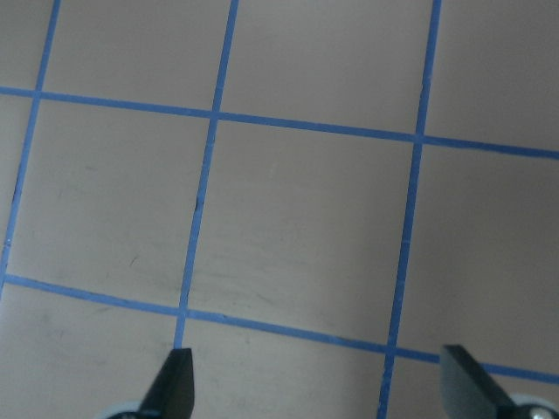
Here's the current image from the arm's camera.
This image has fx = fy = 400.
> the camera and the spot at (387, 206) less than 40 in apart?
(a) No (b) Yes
b
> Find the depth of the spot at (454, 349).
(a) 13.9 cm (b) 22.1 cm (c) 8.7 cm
a
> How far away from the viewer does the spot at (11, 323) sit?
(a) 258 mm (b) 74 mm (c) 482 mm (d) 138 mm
c
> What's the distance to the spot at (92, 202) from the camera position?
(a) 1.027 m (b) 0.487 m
b
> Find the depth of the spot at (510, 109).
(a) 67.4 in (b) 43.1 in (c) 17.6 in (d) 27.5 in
c
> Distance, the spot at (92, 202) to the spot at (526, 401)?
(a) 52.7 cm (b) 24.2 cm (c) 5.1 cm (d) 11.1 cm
a
